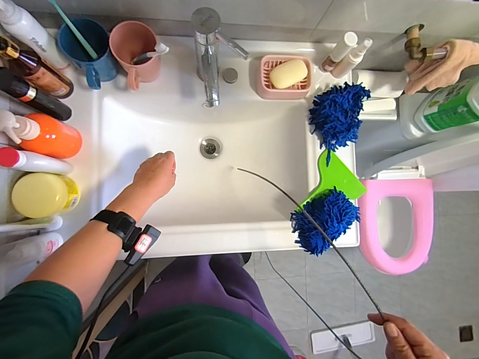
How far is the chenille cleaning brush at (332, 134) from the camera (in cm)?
54.0
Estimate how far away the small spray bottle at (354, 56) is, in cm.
51.9
